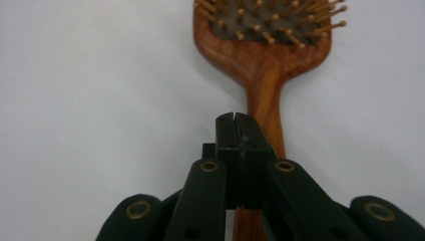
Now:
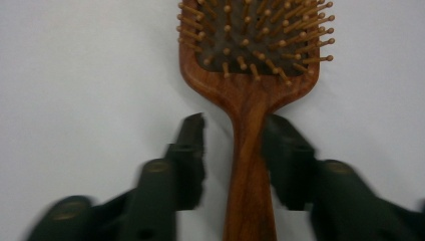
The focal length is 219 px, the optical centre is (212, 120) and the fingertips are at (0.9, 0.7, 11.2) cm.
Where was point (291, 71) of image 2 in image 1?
[304, 40]
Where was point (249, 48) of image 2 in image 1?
[262, 16]
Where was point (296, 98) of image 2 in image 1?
[309, 69]
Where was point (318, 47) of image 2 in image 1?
[329, 17]
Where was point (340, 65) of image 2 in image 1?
[352, 38]
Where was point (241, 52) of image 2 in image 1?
[254, 20]
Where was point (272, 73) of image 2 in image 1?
[285, 42]
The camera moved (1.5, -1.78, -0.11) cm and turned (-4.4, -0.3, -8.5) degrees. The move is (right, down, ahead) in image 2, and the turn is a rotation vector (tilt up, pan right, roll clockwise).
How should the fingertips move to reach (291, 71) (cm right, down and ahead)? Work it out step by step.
Match in image 1: (304, 40)
Lens distortion: small
With the camera's turn undone = (304, 40) rotated by (4.4, 0.3, 8.5) degrees = (321, 35)
Parallax in y = 35 - 71 = -36 px
Pixels from centre = 35 - 120 = -85 px
Depth = (focal length × move down - pixels from centre × move ahead) / parallax = (219 × (-1.78) - (-85) × (-0.11)) / (-36) = (-389.82 - 9.35) / (-36) = -399.17 / (-36) = 11.1 cm
Right of the camera = (x - centre x) × depth / focal length = (291 - 212) × 11.1 / 219 = 4.0 cm
Down from the camera = (y - centre y) × depth / focal length = (71 - 120) × 11.1 / 219 = -2.5 cm
Offset = (right, down, depth) - fingertips = (4.0, -2.5, 11.1) - (0.9, 0.7, 11.2) = (3.1, -3.2, -0.1) cm
If I closed now, would that point be between the fingertips? no
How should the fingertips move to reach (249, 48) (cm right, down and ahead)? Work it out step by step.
Match in image 1: (262, 16)
Lens distortion: small
With the camera's turn undone = (262, 16) rotated by (4.4, 0.3, 8.5) degrees = (282, 4)
Parallax in y = 4 - 48 = -44 px
Pixels from centre = 4 - 120 = -116 px
Depth = (focal length × move down - pixels from centre × move ahead) / parallax = (219 × (-1.78) - (-116) × (-0.11)) / (-44) = (-389.82 - 12.76) / (-44) = -402.58 / (-44) = 9.1 cm
Right of the camera = (x - centre x) × depth / focal length = (249 - 212) × 9.1 / 219 = 1.5 cm
Down from the camera = (y - centre y) × depth / focal length = (48 - 120) × 9.1 / 219 = -3.0 cm
Offset = (right, down, depth) - fingertips = (1.5, -3.0, 9.1) - (0.9, 0.7, 11.2) = (0.6, -3.7, -2.1) cm
If I closed now, would that point be between the fingertips? no
